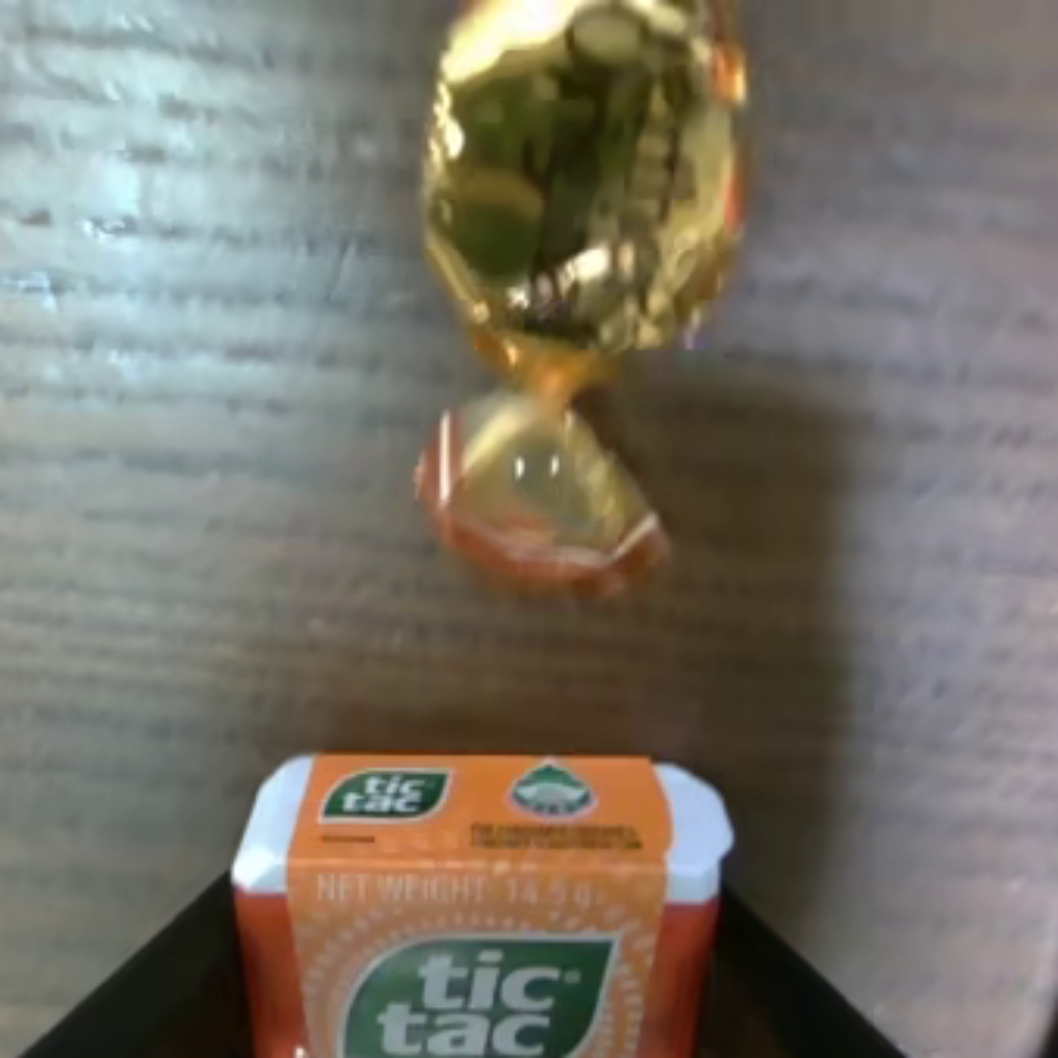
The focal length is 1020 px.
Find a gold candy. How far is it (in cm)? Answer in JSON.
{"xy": [582, 138], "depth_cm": 6.4}
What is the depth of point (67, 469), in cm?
7.8
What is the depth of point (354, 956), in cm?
7.4
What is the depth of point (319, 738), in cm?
8.8
